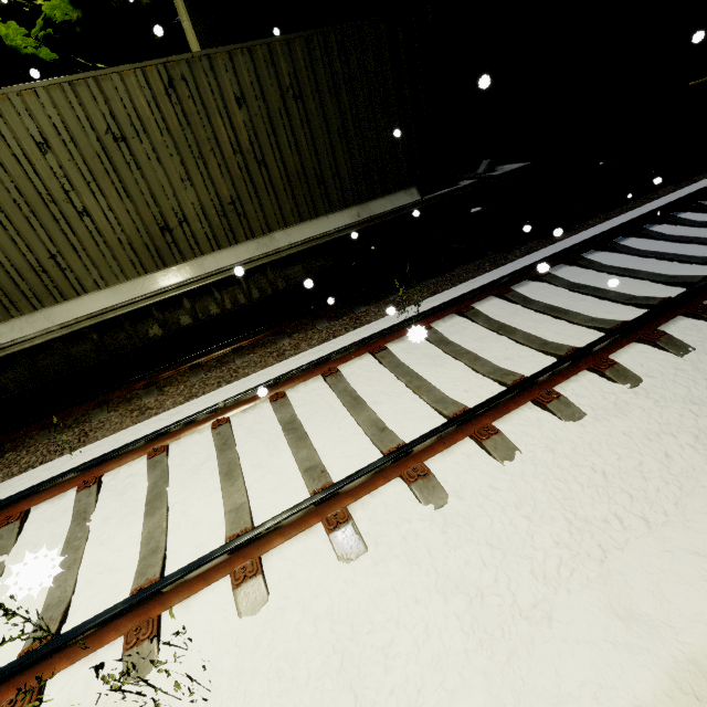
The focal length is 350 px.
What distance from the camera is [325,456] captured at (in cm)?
359

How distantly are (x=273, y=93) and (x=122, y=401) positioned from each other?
530 cm

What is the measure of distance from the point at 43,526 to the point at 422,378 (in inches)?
173

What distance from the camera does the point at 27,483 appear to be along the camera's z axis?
15.0 ft

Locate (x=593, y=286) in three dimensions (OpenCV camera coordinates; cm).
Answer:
(349, -97, 513)

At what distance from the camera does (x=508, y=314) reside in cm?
513

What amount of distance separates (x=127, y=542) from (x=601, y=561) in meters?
3.88

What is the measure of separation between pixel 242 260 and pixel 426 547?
188 inches

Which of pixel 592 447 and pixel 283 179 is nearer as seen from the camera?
pixel 592 447

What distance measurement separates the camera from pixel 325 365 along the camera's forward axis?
4.85 metres

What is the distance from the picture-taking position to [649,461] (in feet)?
9.12

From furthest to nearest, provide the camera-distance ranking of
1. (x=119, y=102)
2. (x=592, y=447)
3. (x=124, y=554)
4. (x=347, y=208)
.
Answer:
(x=347, y=208) → (x=119, y=102) → (x=124, y=554) → (x=592, y=447)

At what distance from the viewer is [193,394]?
18.3 feet

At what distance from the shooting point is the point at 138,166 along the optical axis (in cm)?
481

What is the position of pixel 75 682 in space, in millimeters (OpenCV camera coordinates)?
(-1851, 2190, 2355)

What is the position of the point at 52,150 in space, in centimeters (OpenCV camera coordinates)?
(-376, -253, 441)

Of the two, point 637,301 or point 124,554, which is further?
point 637,301

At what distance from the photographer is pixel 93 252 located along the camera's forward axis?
4.98 metres

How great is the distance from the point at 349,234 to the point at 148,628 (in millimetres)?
5696

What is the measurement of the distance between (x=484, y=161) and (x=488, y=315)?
13.0ft

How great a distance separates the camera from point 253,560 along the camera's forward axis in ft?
8.82

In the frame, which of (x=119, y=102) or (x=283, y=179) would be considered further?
(x=283, y=179)

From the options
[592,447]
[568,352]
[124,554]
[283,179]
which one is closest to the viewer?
[592,447]
